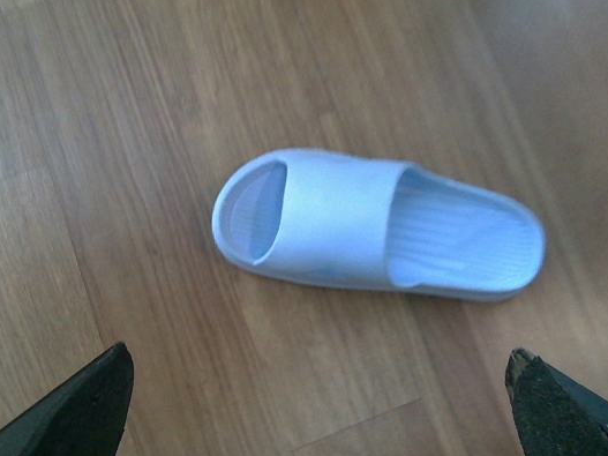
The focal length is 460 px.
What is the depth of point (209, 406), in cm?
34.0
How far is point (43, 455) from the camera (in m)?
0.069
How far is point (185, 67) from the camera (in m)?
0.364
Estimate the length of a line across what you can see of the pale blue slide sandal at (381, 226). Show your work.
Actual size ≈ 24.1 cm
Edge pixels: (216, 204), (543, 248)
Apparent size = sqrt((543 - 216)^2 + (248 - 204)^2) = 330 px
